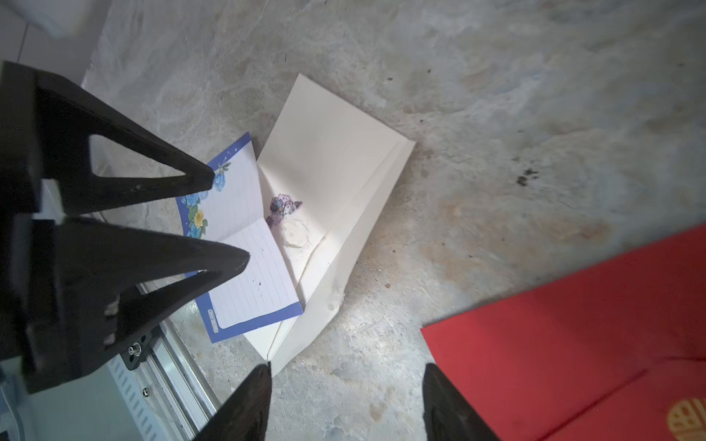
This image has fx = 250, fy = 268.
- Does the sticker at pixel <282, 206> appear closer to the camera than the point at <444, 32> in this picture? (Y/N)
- N
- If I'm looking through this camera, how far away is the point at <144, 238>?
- ~9.2 centimetres
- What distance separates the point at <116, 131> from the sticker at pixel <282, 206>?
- ~12.1 centimetres
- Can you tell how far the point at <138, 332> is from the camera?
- ~10.8 centimetres
